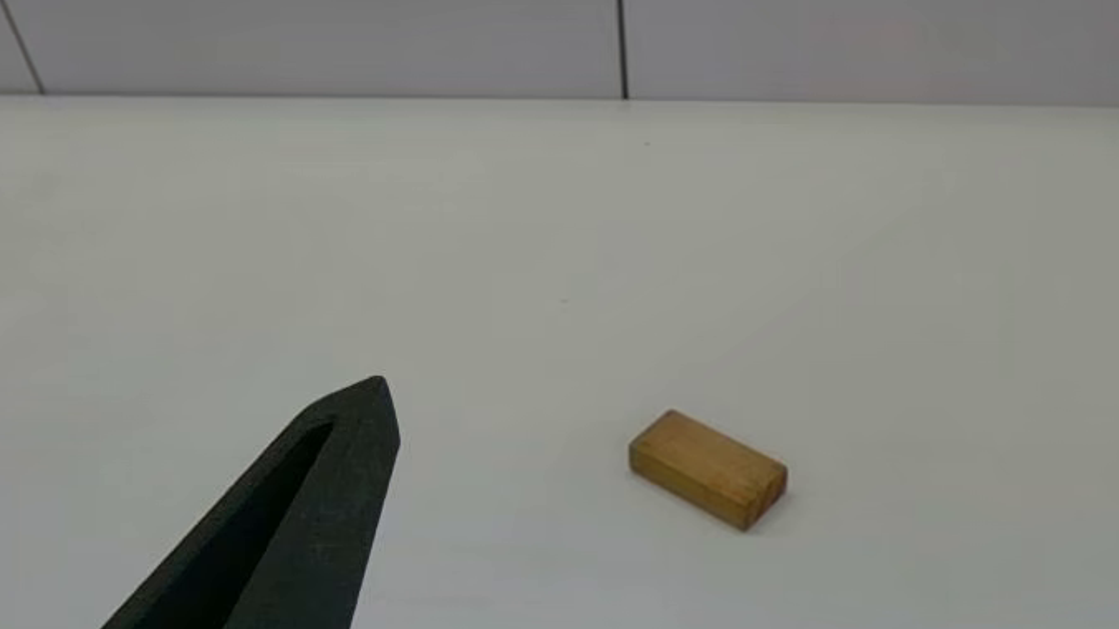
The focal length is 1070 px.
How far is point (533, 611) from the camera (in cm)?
36.4
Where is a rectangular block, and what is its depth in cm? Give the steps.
Position in the image: (692, 459)
Endpoints: (640, 435), (773, 502)
Size in pixels = sqrt((773 - 640)^2 + (502 - 435)^2) = 149 px
True size: about 5.9 cm
Depth = focal length * true size / size in pixels = 1070 * 5.9 / 149 = 42.4 cm
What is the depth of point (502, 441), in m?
0.432
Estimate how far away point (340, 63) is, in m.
0.635
